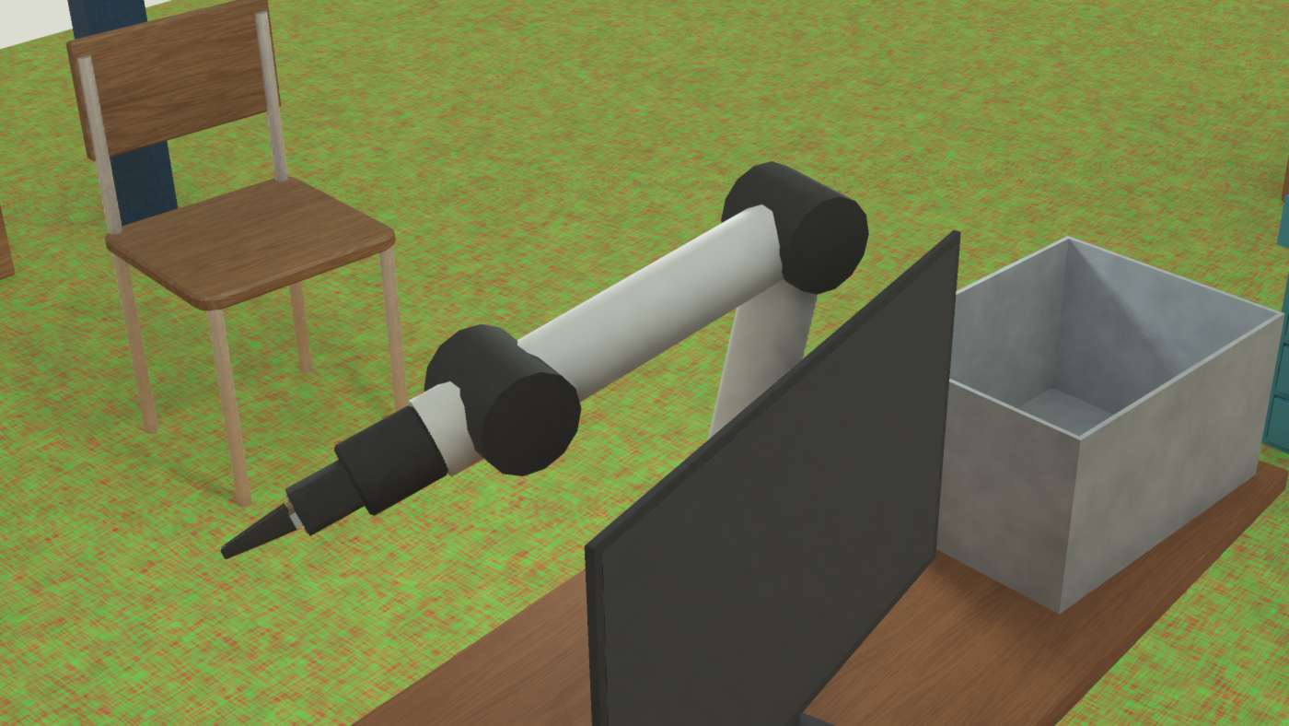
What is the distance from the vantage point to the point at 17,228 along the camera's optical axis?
4542 millimetres

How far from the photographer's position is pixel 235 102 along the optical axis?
3.481 metres

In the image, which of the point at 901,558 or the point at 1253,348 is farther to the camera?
the point at 1253,348

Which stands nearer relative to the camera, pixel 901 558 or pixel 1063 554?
pixel 901 558

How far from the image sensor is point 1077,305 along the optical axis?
219.8cm

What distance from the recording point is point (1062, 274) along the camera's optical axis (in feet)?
7.196

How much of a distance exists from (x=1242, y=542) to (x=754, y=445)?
2143 mm

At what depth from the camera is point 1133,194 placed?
181.35 inches

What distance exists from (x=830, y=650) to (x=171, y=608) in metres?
1.813

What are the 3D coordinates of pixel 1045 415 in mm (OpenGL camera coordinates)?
(516, -67, -2217)

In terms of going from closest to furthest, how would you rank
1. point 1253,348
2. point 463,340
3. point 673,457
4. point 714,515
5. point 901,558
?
point 714,515
point 463,340
point 901,558
point 1253,348
point 673,457

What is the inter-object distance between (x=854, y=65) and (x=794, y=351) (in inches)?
159.11

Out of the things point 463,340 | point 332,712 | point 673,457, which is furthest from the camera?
point 673,457

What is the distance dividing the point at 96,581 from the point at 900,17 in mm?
3756

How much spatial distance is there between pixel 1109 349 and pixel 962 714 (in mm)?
653

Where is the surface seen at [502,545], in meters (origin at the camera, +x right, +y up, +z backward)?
(-0.267, -0.343, -3.234)

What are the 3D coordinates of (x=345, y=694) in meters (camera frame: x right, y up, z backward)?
(-0.498, -0.551, -2.867)

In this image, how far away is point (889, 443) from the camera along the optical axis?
1.586 meters

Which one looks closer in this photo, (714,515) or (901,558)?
(714,515)

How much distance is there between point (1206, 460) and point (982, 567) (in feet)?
0.978

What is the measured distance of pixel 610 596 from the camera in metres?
1.204

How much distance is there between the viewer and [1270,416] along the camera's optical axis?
346.9 centimetres

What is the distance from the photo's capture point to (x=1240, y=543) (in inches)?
125.94
